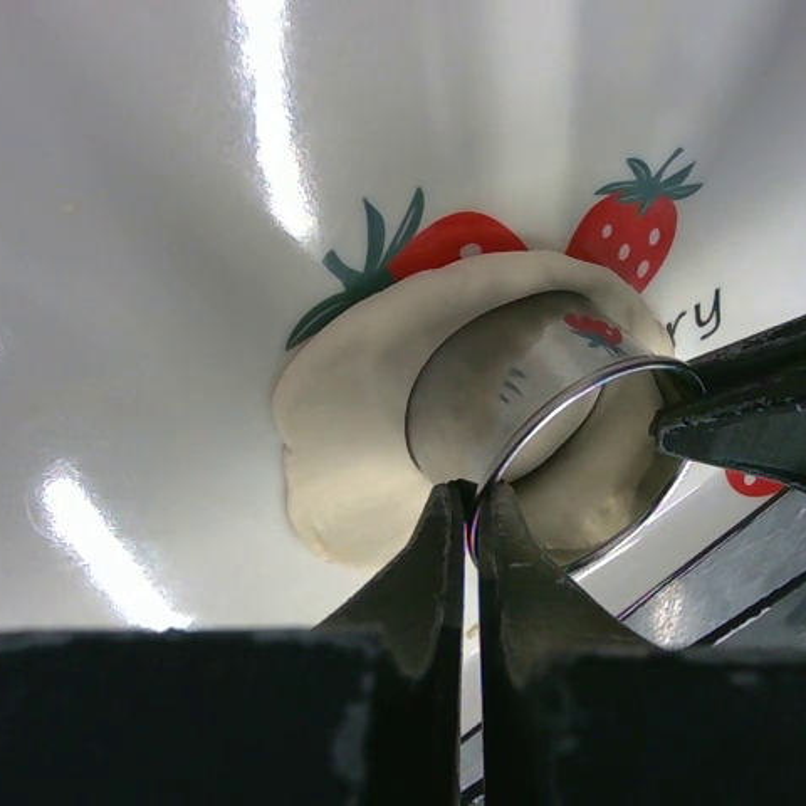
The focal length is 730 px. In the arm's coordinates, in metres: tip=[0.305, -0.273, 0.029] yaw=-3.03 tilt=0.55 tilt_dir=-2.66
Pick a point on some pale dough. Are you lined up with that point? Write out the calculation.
Pale dough: pixel (355, 486)
Going straight down, the gripper lands at: (445, 458)
Gap right in the picture ~ -0.018 m
Gap up in the picture ~ -0.008 m
Picture right, in the arm's axes = (cos(yaw), sin(yaw)) = (cos(-3.03), sin(-3.03)) = (-0.994, -0.111)
Picture up, in the arm's axes = (-sin(yaw), cos(yaw)) = (0.111, -0.994)
Move = gap right * picture right + gap up * picture up = -0.018 * (-0.994, -0.111) + (-0.008) * (0.111, -0.994) = (0.017, 0.010) m
Target = tip + move = (0.305, -0.273) + (0.017, 0.010) = (0.322, -0.263) m
Distance to move = sqrt(0.017**2 + 0.010**2) = 0.01972 m
Lined up (within 0.02 m)? 0.01972 < 0.02, so yes
